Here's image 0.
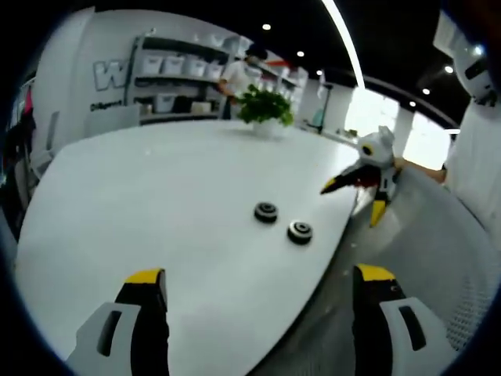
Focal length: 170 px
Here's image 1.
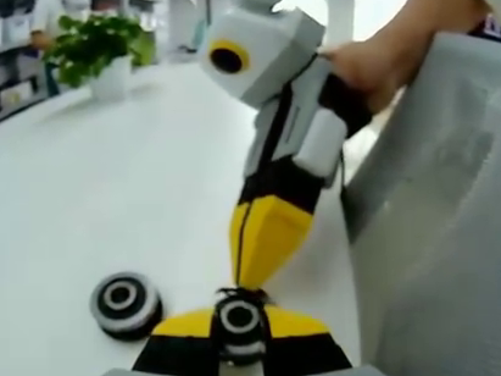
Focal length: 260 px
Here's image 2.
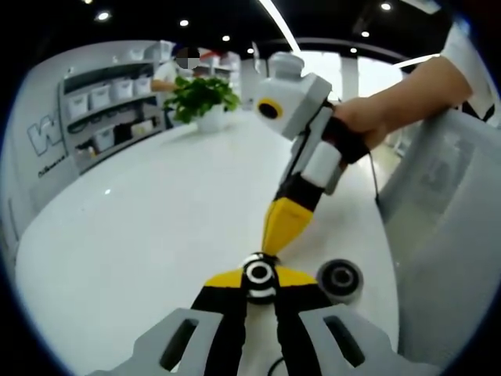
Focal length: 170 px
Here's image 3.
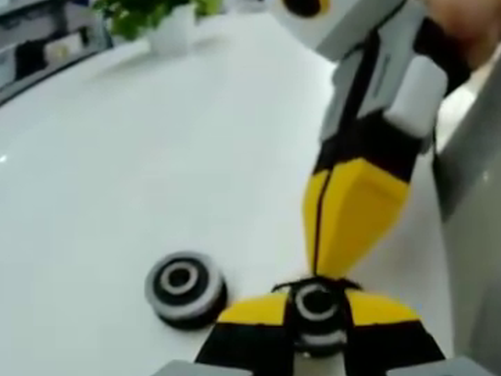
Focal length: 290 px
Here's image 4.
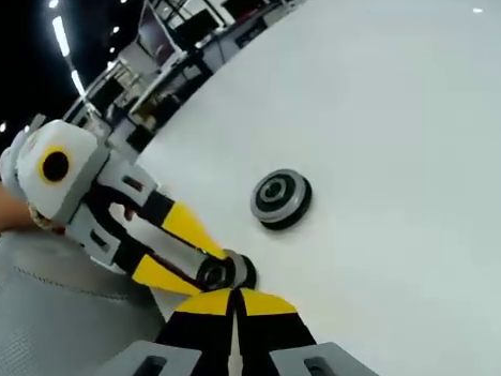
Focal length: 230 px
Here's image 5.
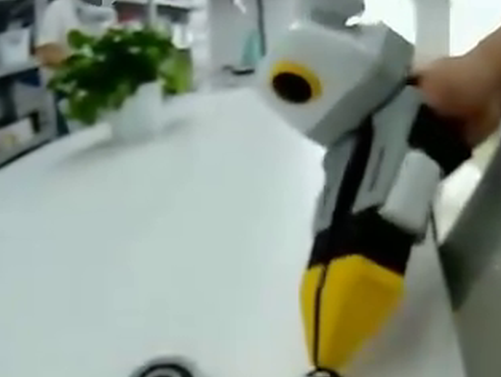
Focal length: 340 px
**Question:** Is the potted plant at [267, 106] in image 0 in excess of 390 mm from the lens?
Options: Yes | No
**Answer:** Yes

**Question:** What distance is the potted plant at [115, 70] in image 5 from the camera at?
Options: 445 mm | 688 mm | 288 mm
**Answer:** 688 mm

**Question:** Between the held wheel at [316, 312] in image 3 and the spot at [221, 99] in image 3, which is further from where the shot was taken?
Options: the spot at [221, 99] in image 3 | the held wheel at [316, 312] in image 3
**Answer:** the spot at [221, 99] in image 3

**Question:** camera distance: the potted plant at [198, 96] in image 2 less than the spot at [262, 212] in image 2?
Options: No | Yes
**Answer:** No

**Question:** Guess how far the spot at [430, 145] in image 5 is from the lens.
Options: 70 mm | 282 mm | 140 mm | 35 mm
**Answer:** 140 mm

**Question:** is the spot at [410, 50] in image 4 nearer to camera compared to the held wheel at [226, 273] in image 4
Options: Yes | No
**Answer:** No

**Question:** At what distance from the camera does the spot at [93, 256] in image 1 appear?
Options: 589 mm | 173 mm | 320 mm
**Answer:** 173 mm

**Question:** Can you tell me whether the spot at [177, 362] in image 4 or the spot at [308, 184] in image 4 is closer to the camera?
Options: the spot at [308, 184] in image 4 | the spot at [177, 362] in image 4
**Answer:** the spot at [177, 362] in image 4

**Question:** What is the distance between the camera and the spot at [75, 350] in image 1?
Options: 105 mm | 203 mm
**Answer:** 105 mm

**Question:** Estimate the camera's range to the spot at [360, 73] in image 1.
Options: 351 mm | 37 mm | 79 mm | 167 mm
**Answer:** 167 mm

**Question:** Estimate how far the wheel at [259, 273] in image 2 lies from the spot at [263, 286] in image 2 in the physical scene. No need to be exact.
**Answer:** 12 mm

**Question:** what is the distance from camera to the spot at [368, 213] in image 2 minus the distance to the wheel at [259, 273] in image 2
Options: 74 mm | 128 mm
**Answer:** 74 mm

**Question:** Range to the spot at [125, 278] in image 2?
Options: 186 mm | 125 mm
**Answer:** 125 mm

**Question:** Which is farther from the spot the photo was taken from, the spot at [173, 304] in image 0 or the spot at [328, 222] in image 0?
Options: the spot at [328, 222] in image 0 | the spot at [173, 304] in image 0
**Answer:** the spot at [328, 222] in image 0

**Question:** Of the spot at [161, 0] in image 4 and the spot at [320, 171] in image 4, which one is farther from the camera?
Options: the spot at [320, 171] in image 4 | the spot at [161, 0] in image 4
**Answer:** the spot at [161, 0] in image 4

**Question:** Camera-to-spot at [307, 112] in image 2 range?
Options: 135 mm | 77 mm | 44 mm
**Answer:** 135 mm

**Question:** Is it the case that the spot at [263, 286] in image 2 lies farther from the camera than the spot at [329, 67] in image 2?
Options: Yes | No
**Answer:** No

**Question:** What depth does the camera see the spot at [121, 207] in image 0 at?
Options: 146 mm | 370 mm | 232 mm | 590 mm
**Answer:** 232 mm

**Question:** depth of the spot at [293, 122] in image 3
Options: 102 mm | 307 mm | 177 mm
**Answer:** 307 mm

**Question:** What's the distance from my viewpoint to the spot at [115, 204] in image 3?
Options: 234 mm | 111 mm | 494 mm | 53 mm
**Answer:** 234 mm

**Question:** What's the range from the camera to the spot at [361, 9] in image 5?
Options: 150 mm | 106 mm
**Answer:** 150 mm

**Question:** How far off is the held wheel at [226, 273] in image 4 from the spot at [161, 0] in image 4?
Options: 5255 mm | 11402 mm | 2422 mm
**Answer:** 5255 mm

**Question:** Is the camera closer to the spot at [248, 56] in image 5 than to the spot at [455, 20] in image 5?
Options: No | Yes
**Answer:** Yes

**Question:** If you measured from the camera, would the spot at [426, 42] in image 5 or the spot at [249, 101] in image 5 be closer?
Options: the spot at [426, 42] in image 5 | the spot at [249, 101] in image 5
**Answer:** the spot at [249, 101] in image 5

